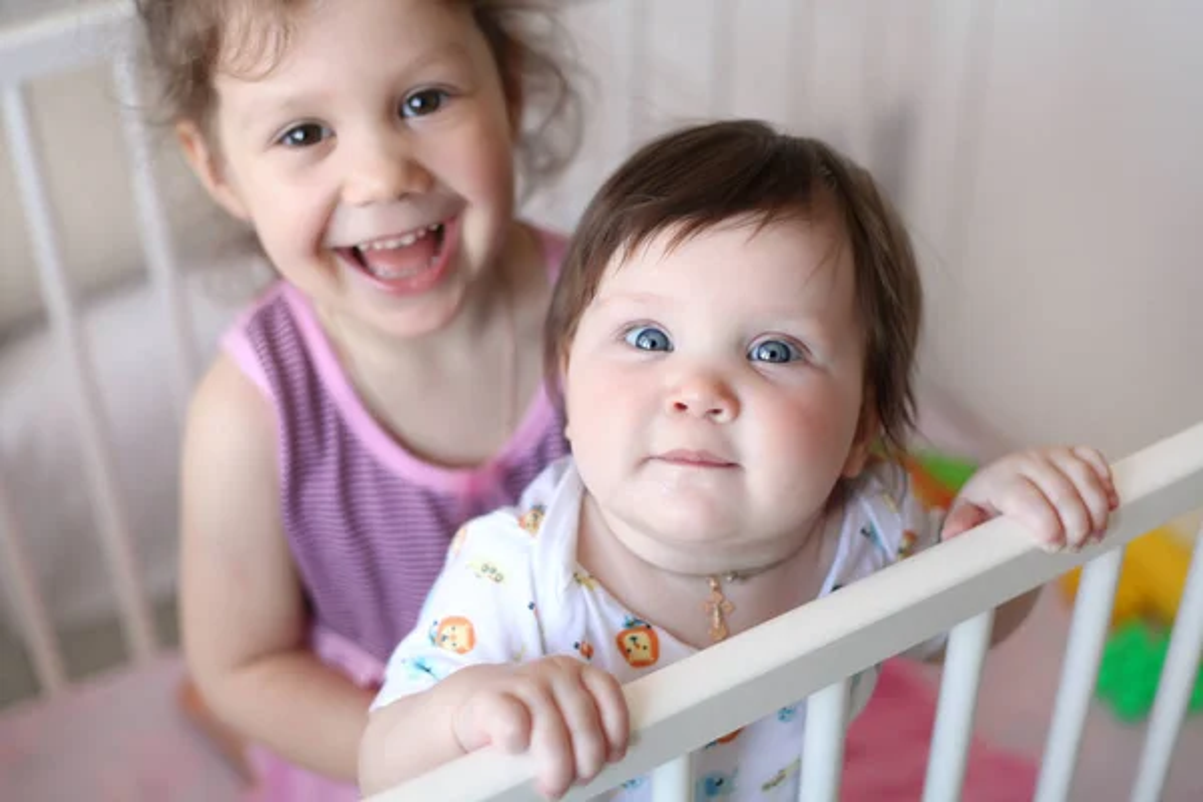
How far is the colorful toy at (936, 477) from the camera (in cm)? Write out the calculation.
Opposite edges: (906, 467), (977, 467)
Actual span ≈ 6.1 cm
Apparent span = 977 − 906 = 71 px
Focal length ≈ 1480 px
Depth = focal length × actual span / apparent span = 1480 × 6.1 / 71 = 127.2 cm
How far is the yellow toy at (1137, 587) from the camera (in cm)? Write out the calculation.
Opposite edges: (1059, 579), (1185, 579)
Actual span ≈ 10.2 cm
Apparent span = 1185 − 1059 = 126 px
Depth = focal length × actual span / apparent span = 1480 × 10.2 / 126 = 119.8 cm
